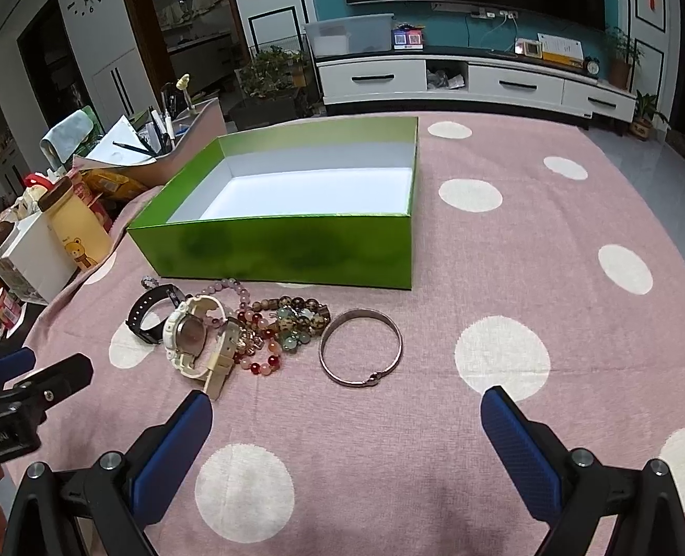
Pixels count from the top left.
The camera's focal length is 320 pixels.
<question>Compute the depth of pixel (502, 510) in camera coordinates.</question>
<answer>13.3 centimeters</answer>
<question>Compute the depth of pixel (176, 362) in camera coordinates.</question>
<answer>21.7 centimeters</answer>
<question>Compute the depth of pixel (436, 347) in camera coordinates.</question>
<answer>21.8 centimeters</answer>
<question>Compute the depth of pixel (324, 387) in camera coordinates.</question>
<answer>21.1 centimeters</answer>
